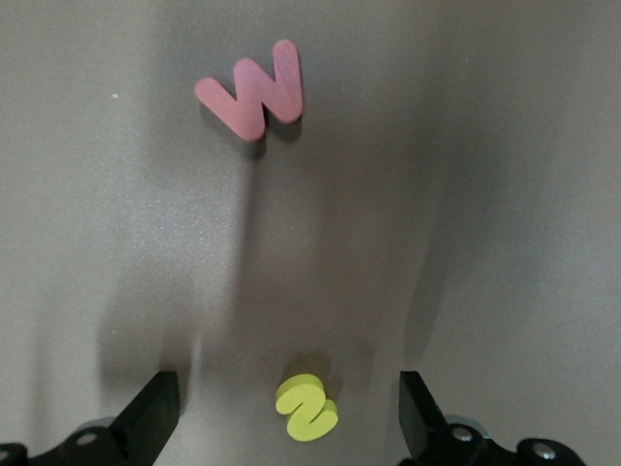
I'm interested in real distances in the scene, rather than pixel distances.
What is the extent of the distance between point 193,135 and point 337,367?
0.103 m

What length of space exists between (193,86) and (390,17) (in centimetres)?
7.2

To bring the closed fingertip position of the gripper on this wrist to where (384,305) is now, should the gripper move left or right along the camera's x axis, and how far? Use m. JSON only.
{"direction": "right", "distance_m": 0.038}

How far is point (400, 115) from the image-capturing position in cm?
13.6

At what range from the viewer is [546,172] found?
146 millimetres

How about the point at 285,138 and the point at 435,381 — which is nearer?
the point at 285,138

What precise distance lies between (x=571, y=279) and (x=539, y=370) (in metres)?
0.042

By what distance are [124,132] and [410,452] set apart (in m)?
0.147

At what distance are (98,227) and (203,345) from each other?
5.7cm

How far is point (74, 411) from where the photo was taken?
141 millimetres

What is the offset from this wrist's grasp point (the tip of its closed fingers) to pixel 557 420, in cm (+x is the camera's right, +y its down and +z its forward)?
(11.9, 2.0, 0.2)

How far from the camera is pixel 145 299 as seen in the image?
0.137 meters

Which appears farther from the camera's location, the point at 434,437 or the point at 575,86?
the point at 575,86

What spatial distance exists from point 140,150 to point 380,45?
0.092m

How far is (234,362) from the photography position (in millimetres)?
145

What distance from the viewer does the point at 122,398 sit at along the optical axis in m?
0.143

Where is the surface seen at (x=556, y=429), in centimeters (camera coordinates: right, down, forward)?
(10.9, 8.6, 16.7)

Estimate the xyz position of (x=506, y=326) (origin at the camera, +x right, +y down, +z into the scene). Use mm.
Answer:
(81, 37, 156)

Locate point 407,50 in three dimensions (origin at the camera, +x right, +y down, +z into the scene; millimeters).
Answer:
(33, -66, 133)

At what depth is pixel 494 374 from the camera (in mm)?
159

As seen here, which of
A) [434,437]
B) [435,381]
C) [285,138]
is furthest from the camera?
[435,381]

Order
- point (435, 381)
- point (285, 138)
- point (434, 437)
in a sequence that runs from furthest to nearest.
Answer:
1. point (435, 381)
2. point (285, 138)
3. point (434, 437)

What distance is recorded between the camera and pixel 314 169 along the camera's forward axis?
0.448ft

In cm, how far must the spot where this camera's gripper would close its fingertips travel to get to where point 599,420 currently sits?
14.1

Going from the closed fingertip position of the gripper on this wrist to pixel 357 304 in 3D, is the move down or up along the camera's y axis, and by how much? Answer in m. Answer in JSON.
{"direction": "up", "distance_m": 0.036}

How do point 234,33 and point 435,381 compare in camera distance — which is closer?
point 234,33

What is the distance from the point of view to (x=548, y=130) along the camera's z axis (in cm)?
14.4
